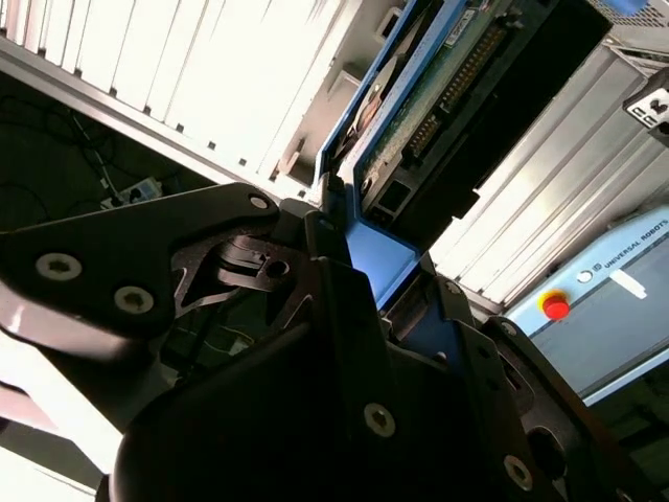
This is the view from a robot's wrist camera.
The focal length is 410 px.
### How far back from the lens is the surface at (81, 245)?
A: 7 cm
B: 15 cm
A

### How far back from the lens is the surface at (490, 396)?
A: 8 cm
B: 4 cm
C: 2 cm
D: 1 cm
A

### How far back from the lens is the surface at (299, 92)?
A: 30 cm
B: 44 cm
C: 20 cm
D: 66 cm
B

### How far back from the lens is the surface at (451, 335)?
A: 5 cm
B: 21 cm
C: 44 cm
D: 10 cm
D

